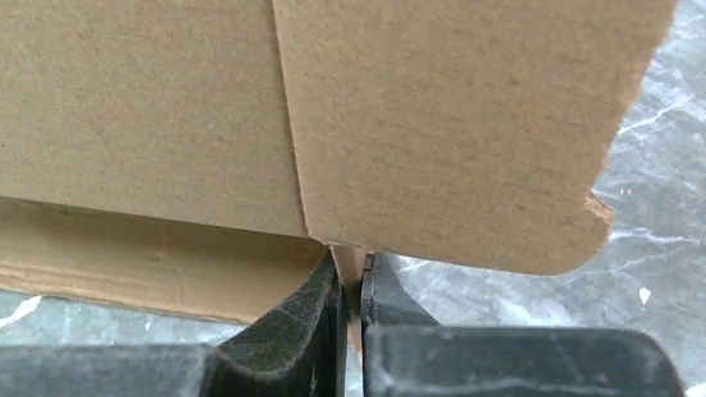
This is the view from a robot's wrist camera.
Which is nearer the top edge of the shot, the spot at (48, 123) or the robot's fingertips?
the spot at (48, 123)
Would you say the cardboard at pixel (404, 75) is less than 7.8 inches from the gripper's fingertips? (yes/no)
yes
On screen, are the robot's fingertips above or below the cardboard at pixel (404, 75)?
below
